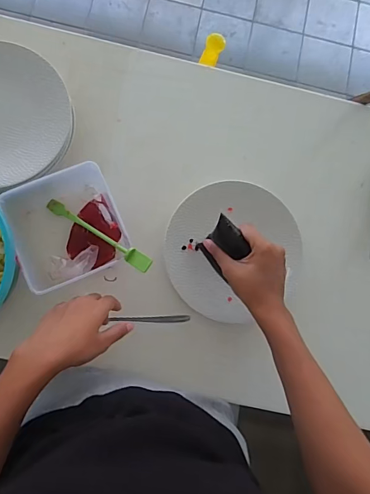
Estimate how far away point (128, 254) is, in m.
0.507
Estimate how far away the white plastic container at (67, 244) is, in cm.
52.9
